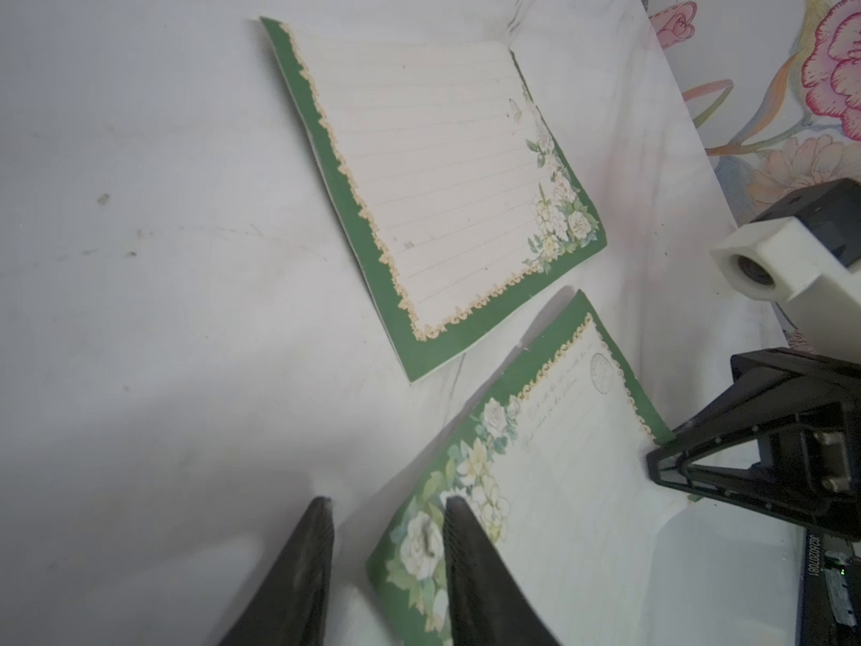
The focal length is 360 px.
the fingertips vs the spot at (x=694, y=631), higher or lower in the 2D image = Higher.
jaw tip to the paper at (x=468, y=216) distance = 12 cm.
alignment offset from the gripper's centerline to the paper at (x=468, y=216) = Right: 3 cm, then up: 5 cm.
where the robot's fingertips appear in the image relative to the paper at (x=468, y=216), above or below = Below.
